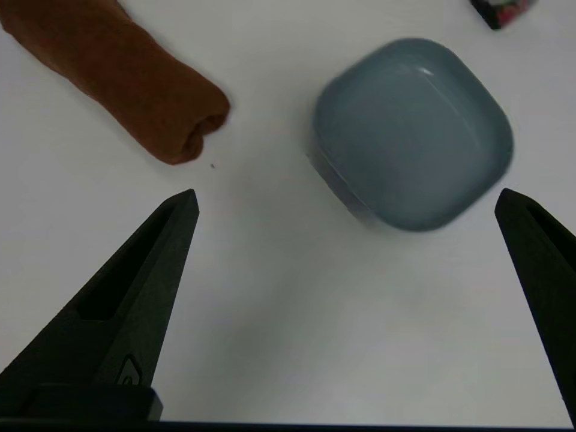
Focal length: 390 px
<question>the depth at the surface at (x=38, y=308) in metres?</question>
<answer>0.265m</answer>
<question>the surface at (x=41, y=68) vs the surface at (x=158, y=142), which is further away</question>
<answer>The surface at (x=41, y=68)</answer>
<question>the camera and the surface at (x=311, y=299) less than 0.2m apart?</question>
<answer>No</answer>
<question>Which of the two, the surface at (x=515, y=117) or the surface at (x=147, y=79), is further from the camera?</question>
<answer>The surface at (x=515, y=117)</answer>
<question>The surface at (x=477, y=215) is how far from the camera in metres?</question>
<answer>0.296m</answer>
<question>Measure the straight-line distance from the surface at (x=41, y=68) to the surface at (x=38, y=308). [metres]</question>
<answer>0.174m</answer>
